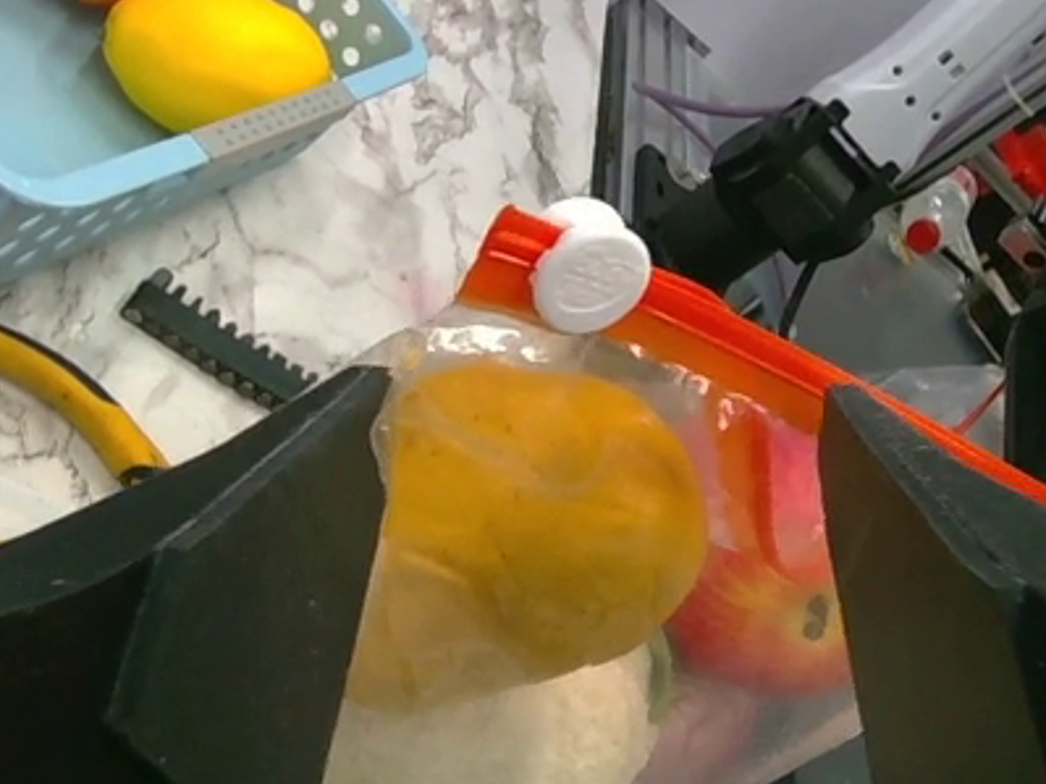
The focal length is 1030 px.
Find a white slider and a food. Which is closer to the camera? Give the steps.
White slider: pixel (601, 268), depth ≈ 16.4 cm
Food: pixel (200, 51), depth ≈ 38.2 cm
Depths: 16.4 < 38.2
Answer: white slider
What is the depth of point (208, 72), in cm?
38.4
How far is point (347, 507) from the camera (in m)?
0.127
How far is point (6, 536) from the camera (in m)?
0.293
